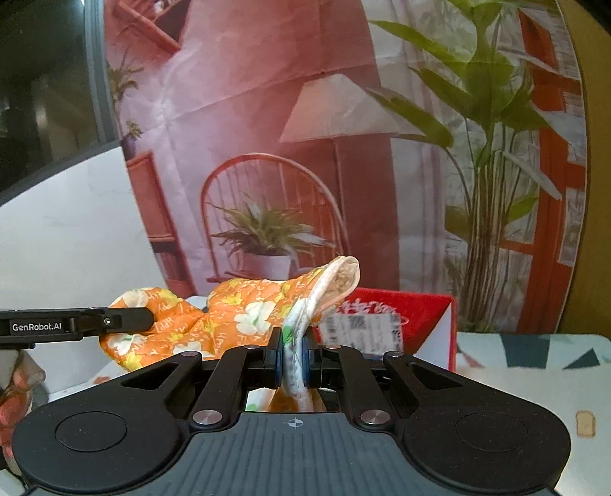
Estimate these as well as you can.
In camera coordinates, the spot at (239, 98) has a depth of 0.557 metres.
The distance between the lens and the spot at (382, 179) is 0.512 metres.
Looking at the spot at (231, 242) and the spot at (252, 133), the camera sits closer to the spot at (252, 133).
